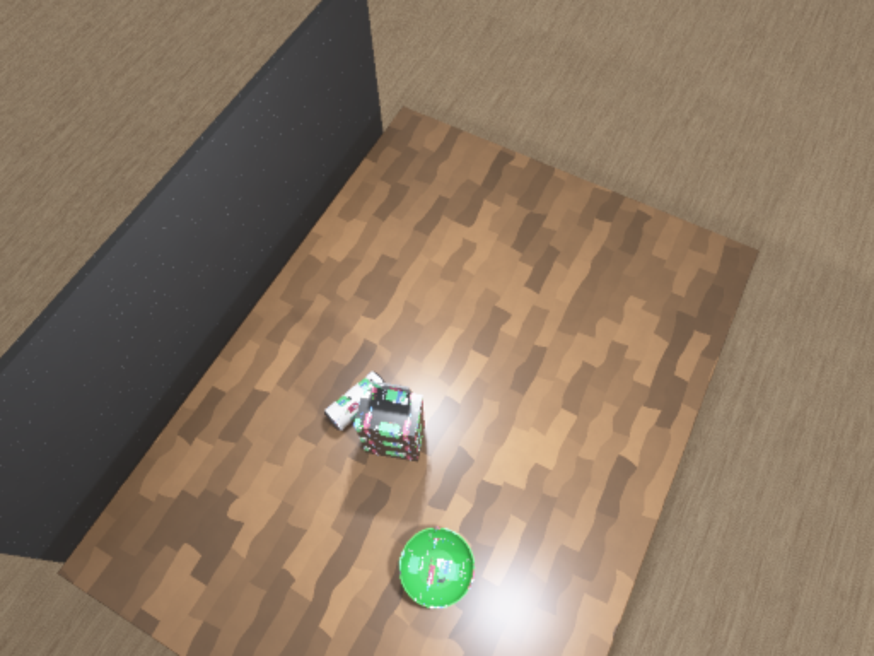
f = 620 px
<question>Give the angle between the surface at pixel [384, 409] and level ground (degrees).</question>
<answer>Approximately 0 degrees</answer>
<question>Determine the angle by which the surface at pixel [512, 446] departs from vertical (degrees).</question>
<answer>Approximately 90 degrees</answer>
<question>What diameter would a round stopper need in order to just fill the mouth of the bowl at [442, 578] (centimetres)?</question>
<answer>Approximately 13.2 centimeters</answer>
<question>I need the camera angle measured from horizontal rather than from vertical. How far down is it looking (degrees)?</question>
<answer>Approximately 65 degrees</answer>
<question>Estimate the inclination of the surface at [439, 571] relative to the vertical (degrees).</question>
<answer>Approximately 90 degrees</answer>
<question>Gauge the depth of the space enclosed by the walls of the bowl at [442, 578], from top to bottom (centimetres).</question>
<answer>Approximately 4.9 centimeters</answer>
